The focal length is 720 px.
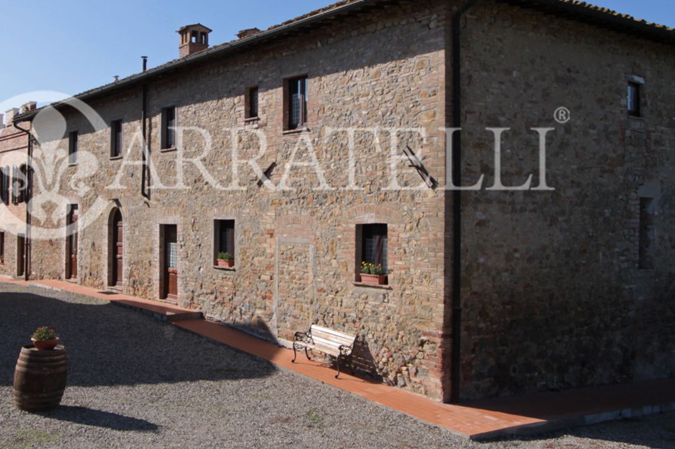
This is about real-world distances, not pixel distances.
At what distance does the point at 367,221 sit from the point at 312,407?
3.04m

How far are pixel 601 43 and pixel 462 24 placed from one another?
10.7 feet

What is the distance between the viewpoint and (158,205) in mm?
16262

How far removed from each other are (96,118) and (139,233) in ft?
12.7

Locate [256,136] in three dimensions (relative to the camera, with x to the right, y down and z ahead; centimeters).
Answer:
(-152, -165, 1327)

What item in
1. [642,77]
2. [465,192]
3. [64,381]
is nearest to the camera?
[64,381]

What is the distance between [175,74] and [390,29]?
259 inches

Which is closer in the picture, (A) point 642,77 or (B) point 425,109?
(B) point 425,109

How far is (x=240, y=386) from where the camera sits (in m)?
10.0

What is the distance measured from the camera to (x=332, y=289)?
461 inches

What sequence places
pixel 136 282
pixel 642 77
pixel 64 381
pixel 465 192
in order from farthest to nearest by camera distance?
pixel 136 282
pixel 642 77
pixel 465 192
pixel 64 381

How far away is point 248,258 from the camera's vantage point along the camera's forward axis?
13.6 meters

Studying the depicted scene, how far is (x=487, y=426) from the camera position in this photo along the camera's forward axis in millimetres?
8946

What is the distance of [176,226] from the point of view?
52.4 feet

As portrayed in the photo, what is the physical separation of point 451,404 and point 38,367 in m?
5.33

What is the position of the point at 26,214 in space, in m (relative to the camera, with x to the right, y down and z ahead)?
(-10.18, -0.33, 22.63)

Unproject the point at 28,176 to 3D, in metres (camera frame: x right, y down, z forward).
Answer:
(-10.06, -1.56, 22.46)

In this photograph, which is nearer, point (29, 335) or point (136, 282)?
point (29, 335)

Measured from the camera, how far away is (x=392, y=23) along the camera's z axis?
1065cm

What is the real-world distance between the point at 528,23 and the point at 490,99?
4.86ft

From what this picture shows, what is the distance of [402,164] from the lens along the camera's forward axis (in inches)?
414

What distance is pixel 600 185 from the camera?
1218 centimetres

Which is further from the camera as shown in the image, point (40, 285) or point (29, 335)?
point (40, 285)
